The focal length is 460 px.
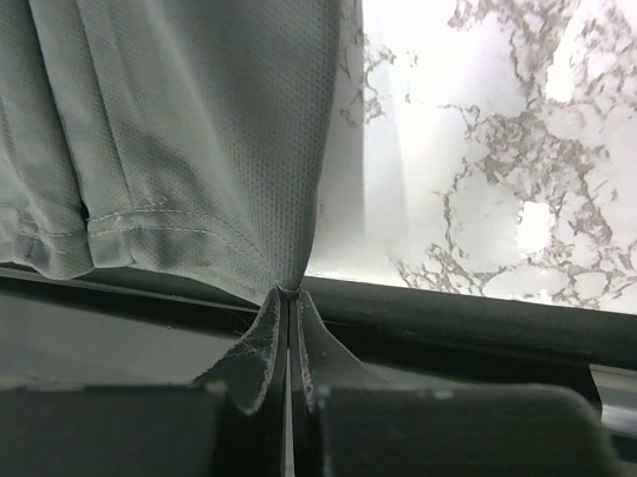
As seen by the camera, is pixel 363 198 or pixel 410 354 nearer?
pixel 363 198

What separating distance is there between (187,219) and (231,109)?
0.157 feet

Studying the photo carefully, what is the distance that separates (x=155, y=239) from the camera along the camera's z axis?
6.43 inches

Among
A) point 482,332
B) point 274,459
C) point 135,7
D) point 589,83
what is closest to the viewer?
point 274,459

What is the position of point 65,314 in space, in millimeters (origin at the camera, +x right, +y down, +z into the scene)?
(-129, 39, 229)

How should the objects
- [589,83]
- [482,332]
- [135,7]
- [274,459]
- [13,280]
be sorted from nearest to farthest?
[274,459] < [589,83] < [135,7] < [482,332] < [13,280]

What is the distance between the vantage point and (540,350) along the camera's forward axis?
155mm

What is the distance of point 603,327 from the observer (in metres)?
0.14

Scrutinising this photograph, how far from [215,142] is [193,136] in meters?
0.01

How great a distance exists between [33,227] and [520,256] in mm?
175

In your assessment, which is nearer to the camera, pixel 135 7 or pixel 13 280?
pixel 135 7

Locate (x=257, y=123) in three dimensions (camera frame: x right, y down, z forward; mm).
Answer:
(-17, -33, 130)

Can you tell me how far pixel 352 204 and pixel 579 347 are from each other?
85 mm

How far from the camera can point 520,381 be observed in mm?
160

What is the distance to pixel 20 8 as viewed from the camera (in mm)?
142

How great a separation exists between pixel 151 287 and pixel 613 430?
0.18 metres

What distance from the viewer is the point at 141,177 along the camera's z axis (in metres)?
0.16

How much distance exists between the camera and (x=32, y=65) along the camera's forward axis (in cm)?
14.7

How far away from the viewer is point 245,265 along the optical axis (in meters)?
0.16

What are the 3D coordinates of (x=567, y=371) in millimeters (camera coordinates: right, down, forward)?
(83, 44, 156)

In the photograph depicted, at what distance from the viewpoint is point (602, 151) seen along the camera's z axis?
0.12 m

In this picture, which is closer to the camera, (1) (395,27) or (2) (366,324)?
(1) (395,27)

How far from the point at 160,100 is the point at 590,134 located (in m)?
0.12
